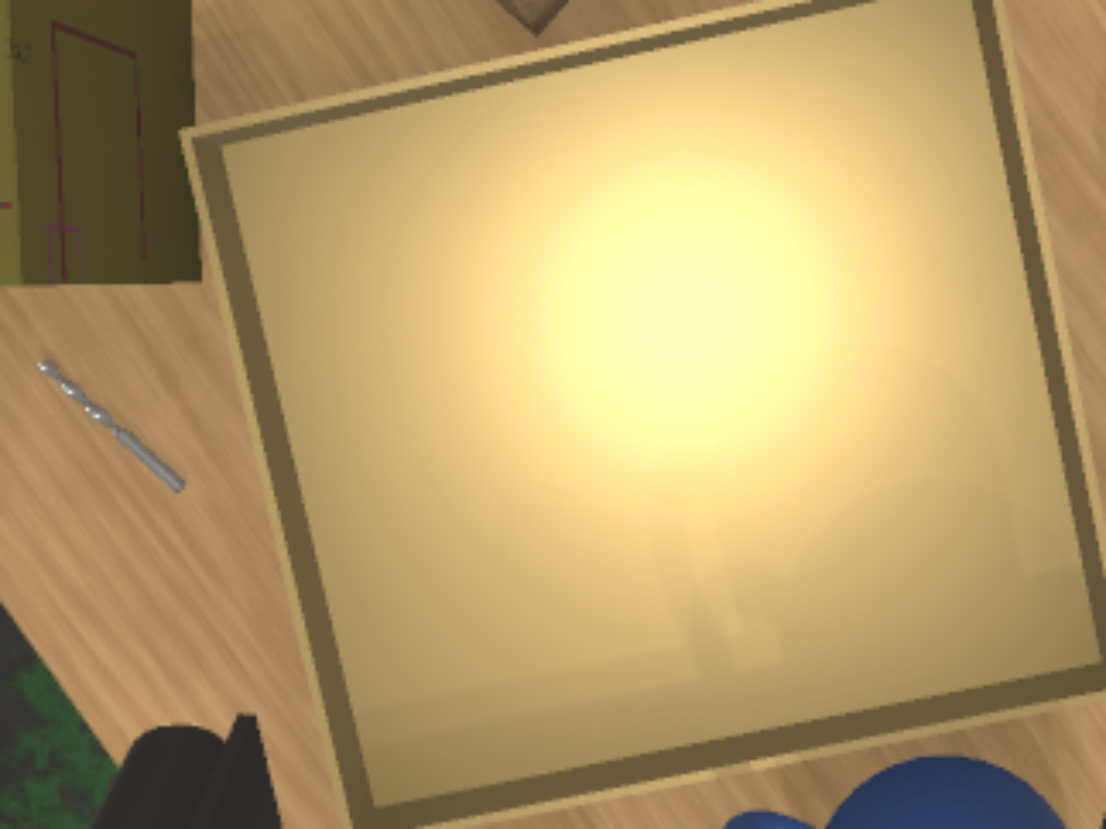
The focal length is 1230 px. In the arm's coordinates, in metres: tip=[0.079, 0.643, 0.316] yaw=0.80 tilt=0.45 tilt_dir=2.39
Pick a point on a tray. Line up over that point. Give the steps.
Tray: at (665, 402)
Spot straight below the gripper: (695, 458)
Offset right in the picture ~ -0.009 m
Offset up in the picture ~ 0.016 m
Picture right, in the arm's axes = (cos(yaw), sin(yaw)) = (cos(0.80), sin(0.80)) = (0.697, 0.717)
Picture up, in the arm's axes = (-sin(yaw), cos(yaw)) = (-0.717, 0.697)
Move = offset right * picture right + offset up * picture up = -0.009 * (0.697, 0.717) + 0.016 * (-0.717, 0.697) = (-0.018, 0.005) m
Goal = tip + move = (0.079, 0.643) + (-0.018, 0.005) = (0.061, 0.648) m
Length of the move = sqrt((-0.018)**2 + 0.005**2) = 0.019 m
Lined up before moving (within 0.02 m)? 0.019 < 0.02, so yes
